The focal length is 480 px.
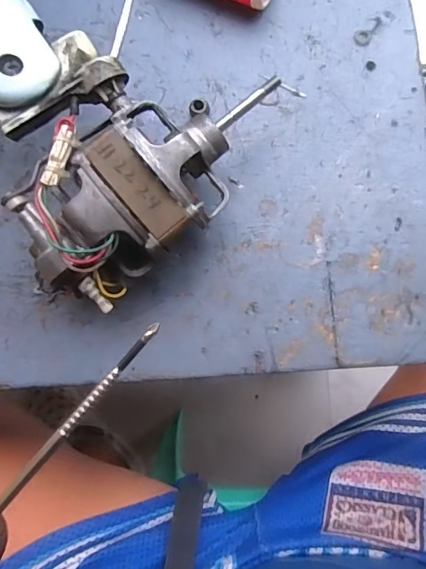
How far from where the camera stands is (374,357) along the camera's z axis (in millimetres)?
336

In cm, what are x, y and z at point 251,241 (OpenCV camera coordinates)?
(2.9, -3.3, 35.3)

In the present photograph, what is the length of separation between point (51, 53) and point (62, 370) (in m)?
0.209

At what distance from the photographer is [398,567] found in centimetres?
40.5

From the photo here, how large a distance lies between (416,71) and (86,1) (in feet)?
0.908

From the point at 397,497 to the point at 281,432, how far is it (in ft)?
1.823

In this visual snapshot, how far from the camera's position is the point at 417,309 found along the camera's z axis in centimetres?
33.6

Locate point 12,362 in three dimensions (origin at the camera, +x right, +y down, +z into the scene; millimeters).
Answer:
(-138, 52, 361)

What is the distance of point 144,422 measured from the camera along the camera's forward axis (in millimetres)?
955

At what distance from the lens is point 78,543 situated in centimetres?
45.5

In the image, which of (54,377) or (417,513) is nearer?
(54,377)

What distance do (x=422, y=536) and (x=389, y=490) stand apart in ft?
0.136

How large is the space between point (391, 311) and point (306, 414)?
684mm

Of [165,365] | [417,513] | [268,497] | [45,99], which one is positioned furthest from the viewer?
[268,497]

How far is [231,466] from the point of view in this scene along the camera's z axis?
972 millimetres

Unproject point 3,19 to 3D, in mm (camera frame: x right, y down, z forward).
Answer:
(-125, -160, 286)

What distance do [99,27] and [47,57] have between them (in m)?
0.117

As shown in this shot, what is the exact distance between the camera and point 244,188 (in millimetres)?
358

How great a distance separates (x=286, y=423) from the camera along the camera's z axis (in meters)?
0.981

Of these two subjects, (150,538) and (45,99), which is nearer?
(45,99)

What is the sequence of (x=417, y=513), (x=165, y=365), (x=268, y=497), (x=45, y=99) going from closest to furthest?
(x=45, y=99) → (x=165, y=365) → (x=417, y=513) → (x=268, y=497)

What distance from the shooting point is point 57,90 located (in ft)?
0.961

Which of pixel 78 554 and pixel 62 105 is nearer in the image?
pixel 62 105
